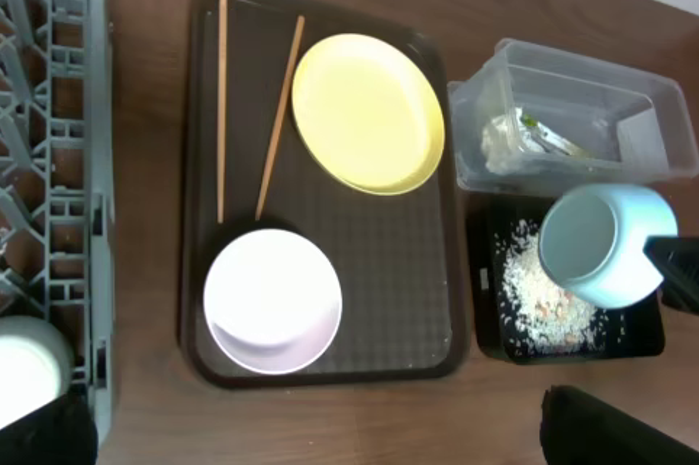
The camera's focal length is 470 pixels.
How far does the white bowl at (273, 297) sit to either side of the jaws? I need it in mm. Answer: 34 millimeters left
What is the depth gap between the gripper fingertips and the white bowl at (273, 297), along the approach direction only? I need it in mm. Answer: about 296 millimeters
